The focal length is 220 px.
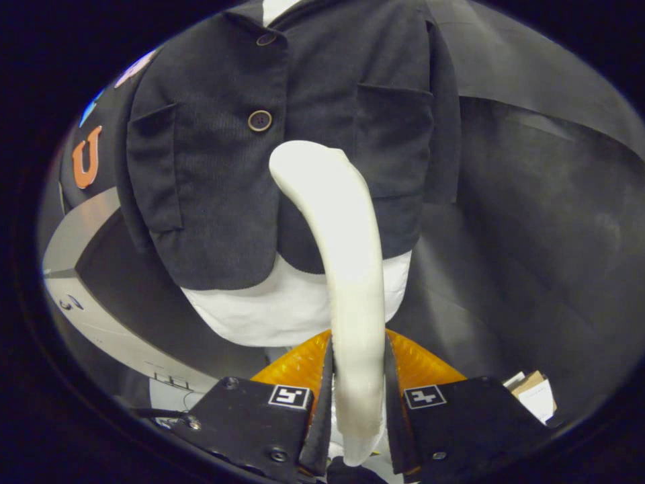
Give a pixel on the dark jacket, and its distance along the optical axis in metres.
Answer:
[223,179], 0.117 metres

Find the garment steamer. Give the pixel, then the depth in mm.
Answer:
(340, 268), 111 mm

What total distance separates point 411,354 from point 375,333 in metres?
0.025

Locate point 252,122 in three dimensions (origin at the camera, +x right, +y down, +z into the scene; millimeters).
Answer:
(-45, -79, 103)

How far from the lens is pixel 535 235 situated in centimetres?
25.0

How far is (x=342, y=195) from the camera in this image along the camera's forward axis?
0.360 feet

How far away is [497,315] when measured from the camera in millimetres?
369

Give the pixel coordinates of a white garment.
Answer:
(277, 308)

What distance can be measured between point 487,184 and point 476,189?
3.4 cm

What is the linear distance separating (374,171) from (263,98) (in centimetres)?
9.1

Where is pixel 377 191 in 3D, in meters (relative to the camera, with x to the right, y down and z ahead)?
(0.036, -0.039, 0.137)

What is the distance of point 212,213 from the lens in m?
0.124

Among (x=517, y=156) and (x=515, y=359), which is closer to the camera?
(x=517, y=156)

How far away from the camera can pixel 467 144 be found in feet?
1.105

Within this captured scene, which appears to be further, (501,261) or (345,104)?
(501,261)

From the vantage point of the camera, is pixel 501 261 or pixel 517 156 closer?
pixel 517 156

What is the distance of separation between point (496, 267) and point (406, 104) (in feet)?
1.482

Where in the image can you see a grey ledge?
(82, 235)

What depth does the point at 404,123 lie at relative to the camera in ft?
0.384

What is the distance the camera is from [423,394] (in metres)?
0.054

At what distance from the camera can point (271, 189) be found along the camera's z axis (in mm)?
130
